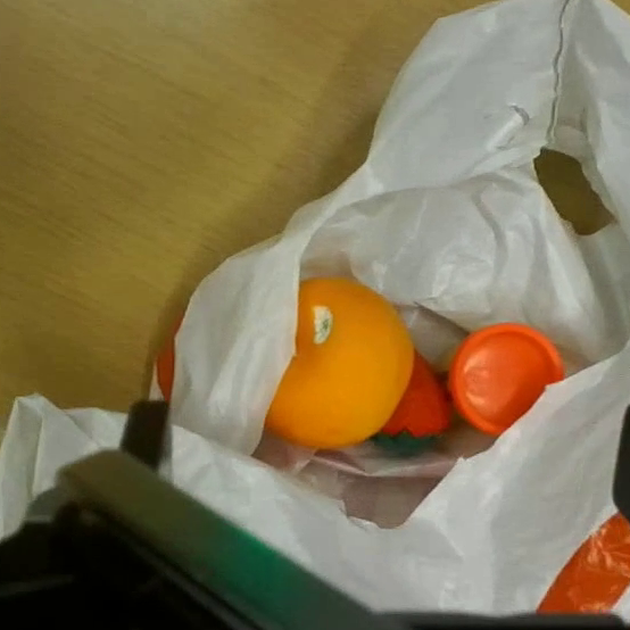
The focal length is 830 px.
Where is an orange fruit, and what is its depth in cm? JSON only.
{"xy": [346, 375], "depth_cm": 34.0}
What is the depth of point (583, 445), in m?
0.327
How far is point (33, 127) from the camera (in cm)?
41.7
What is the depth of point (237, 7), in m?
0.429
